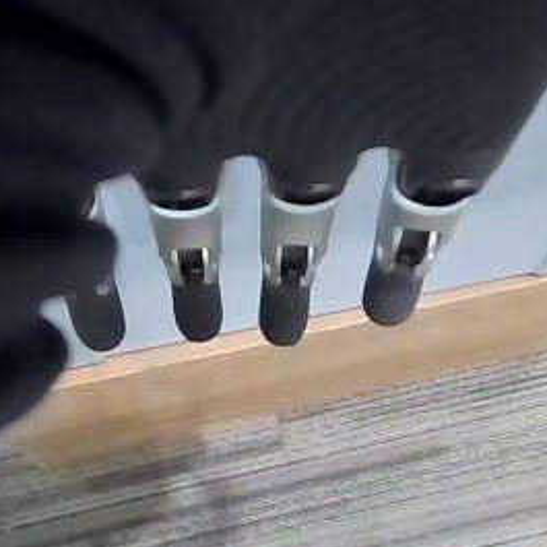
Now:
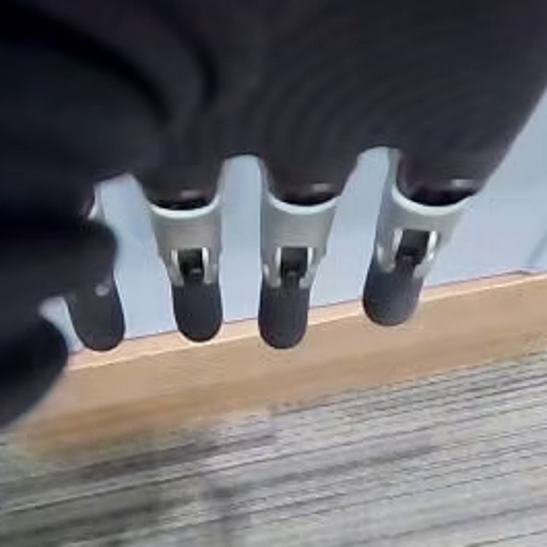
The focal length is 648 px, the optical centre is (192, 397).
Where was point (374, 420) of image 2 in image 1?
[381, 423]
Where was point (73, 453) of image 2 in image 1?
[78, 464]
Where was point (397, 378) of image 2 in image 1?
[402, 381]
